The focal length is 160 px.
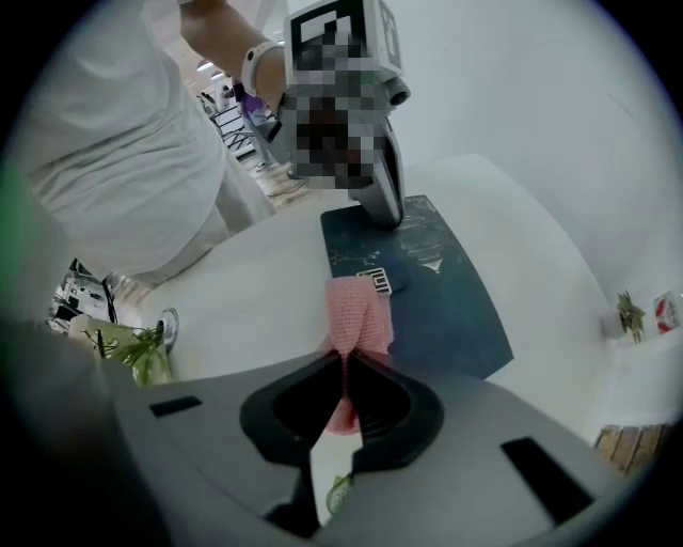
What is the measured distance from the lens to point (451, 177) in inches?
9.03

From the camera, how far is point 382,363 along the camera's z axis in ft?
0.280

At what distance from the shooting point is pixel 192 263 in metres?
0.194

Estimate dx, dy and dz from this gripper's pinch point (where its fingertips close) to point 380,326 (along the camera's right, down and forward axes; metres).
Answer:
(0.036, -0.010, 0.016)

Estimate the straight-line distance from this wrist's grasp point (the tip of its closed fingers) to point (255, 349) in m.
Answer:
0.082

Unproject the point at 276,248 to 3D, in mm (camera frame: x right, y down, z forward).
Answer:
(-79, -27, 183)

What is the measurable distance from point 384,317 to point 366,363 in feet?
0.147

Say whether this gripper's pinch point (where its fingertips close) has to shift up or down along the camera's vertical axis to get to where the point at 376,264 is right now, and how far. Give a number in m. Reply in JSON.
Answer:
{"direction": "up", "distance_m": 0.060}

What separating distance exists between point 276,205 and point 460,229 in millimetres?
1449

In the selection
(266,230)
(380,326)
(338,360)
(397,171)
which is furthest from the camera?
(266,230)

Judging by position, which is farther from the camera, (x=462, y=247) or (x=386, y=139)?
(x=462, y=247)

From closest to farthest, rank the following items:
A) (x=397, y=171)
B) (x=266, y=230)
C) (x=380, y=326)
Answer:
(x=380, y=326) → (x=397, y=171) → (x=266, y=230)

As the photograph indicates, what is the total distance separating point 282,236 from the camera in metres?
0.191

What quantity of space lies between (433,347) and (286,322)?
0.127 metres

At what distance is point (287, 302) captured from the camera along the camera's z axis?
0.492 ft

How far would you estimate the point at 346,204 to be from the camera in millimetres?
203

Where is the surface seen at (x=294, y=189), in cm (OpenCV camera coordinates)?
(-46.1, -76.1, 137.7)

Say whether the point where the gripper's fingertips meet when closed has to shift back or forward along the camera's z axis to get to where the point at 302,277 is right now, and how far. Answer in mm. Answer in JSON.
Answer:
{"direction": "forward", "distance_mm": 55}

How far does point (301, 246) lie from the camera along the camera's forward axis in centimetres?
18.0

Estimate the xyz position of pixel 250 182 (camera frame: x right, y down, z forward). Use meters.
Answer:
(-0.260, -0.248, 0.380)

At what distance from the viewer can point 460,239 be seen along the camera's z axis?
0.551 feet

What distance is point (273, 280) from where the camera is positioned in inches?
6.42

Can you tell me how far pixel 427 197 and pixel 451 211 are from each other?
0.131 feet

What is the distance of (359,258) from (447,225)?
11.3cm

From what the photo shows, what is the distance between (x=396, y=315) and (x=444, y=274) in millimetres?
63

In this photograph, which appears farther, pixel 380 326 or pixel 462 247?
pixel 462 247
